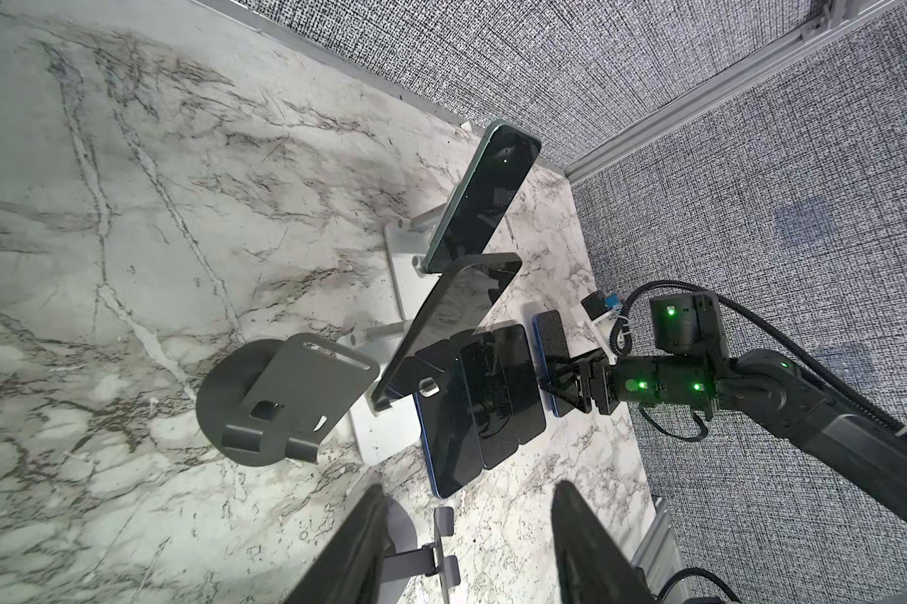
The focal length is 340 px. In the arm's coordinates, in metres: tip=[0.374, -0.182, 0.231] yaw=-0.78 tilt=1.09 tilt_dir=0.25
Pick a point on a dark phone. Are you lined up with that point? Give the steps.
Dark phone: pixel (452, 452)
Where the gripper would land, going straight down: (238, 480)
Error right in the picture ≈ 0.193 m
Error up in the picture ≈ 0.019 m
Picture right, in the arm's axes = (cos(yaw), sin(yaw)) = (cos(-0.78), sin(-0.78)) = (0.711, -0.703)
Picture up, in the arm's axes = (-sin(yaw), cos(yaw)) = (0.703, 0.711)
Move = error right × picture right + error up × picture up = 0.193 × (0.711, -0.703) + 0.019 × (0.703, 0.711) = (0.151, -0.122) m
Target = tip + move = (0.374, -0.182) + (0.151, -0.122) = (0.525, -0.304) m
Distance to move = √(0.151² + (-0.122)²) = 0.194 m
Lined up (within 0.02 m)? 0.194 ≥ 0.02, so no
